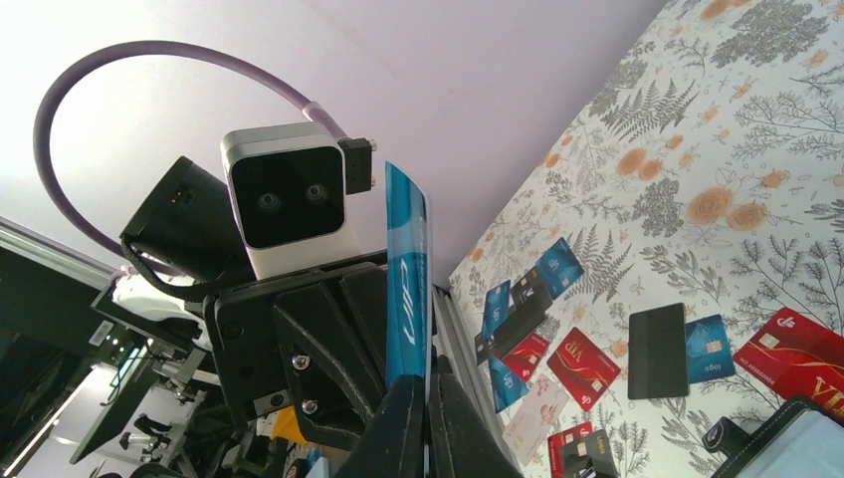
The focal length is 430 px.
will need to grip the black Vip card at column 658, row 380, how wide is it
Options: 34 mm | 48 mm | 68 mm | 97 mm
48 mm
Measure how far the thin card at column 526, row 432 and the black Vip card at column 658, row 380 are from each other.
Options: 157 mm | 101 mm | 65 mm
157 mm
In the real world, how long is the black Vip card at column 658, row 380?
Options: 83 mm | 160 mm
83 mm
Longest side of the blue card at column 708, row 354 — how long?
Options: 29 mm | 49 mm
49 mm
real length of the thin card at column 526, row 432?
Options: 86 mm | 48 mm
86 mm
